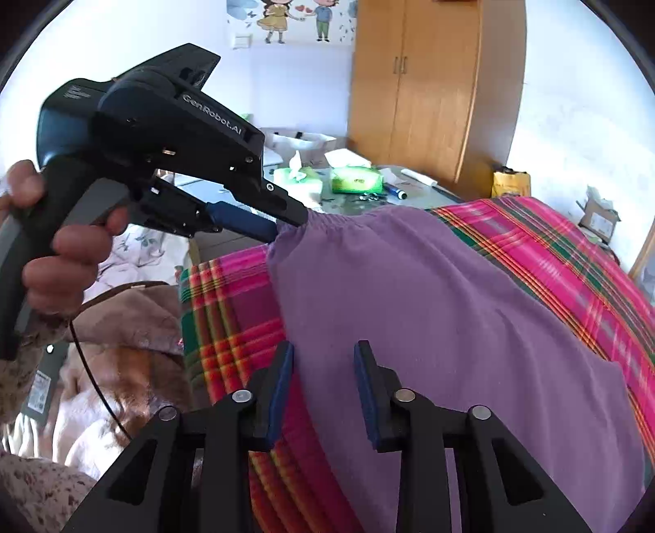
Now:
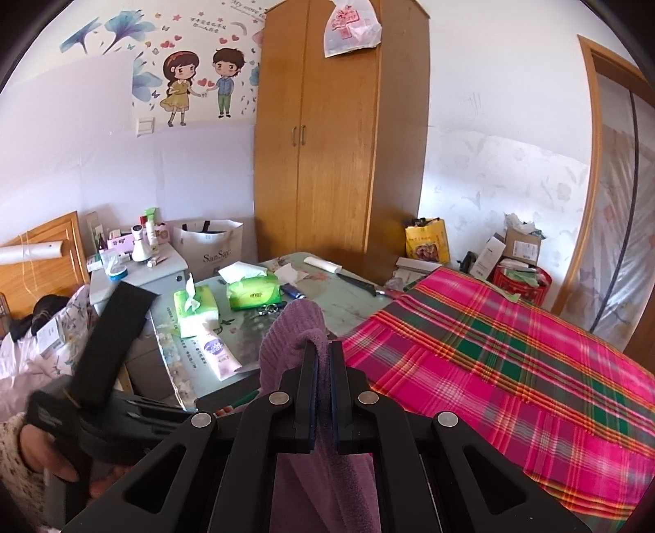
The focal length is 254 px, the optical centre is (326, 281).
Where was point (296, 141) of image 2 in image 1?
[396, 69]
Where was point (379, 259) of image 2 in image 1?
[467, 193]
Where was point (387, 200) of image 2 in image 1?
[481, 140]
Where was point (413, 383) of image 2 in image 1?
[520, 251]
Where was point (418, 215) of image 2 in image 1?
[507, 165]
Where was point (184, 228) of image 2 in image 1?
[277, 134]
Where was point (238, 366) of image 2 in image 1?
hidden
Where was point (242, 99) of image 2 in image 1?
[341, 28]
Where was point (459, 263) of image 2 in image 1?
hidden
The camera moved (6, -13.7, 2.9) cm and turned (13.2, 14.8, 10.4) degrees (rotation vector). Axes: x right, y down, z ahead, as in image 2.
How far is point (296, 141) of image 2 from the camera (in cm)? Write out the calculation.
Same point in image 1: (396, 69)
Lens distortion: too large to triangulate
Estimated depth ≈ 108.9 cm
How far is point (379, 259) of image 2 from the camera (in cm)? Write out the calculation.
Same point in image 1: (467, 193)
Lens distortion: too large to triangulate
Estimated depth ≈ 120.5 cm
